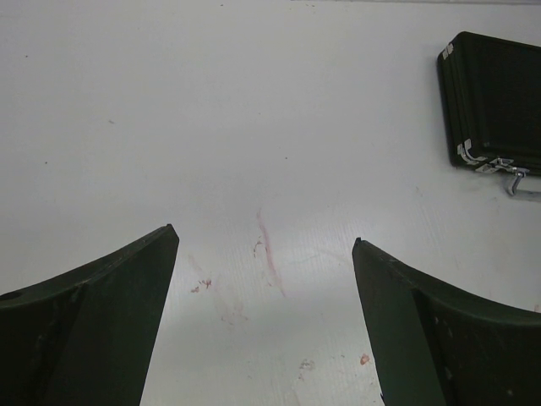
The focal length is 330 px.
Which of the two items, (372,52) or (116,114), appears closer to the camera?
(116,114)

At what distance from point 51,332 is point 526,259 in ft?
1.956

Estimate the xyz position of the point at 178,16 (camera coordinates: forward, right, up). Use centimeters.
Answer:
(47.8, -13.7, 27.8)

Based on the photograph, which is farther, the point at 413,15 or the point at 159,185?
the point at 413,15

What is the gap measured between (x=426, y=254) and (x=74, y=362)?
0.459 metres

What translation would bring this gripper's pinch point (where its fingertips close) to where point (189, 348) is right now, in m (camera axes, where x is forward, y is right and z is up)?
(0.212, -0.085, -0.137)

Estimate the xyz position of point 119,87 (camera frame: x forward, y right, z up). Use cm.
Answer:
(42.9, -20.0, 15.6)

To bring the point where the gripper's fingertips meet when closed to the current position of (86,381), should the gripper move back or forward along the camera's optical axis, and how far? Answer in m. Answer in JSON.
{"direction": "back", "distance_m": 0.069}

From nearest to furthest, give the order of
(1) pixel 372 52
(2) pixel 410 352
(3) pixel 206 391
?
(2) pixel 410 352
(3) pixel 206 391
(1) pixel 372 52

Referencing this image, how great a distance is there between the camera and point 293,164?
17.70 inches

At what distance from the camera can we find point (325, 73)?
0.503 meters

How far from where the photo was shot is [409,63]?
0.544m

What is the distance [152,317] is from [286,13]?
531 millimetres

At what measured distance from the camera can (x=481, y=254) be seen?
47.2cm

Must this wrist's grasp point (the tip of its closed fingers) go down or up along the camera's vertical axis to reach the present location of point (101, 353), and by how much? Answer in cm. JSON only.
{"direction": "down", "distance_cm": 2.0}

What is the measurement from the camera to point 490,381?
0.062 meters

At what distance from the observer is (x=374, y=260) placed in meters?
0.120

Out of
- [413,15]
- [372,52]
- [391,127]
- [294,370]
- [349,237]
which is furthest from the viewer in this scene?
[413,15]

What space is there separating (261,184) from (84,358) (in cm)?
36.0

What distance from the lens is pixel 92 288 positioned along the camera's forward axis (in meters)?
0.087

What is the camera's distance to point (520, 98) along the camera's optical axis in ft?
1.594

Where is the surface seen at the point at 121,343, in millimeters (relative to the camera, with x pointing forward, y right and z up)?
(98, -45, -41)

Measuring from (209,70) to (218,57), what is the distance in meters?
0.028

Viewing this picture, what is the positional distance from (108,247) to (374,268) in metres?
0.338

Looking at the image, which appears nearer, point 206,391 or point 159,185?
point 206,391

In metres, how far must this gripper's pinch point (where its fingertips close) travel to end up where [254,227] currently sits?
0.265

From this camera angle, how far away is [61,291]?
0.269 feet
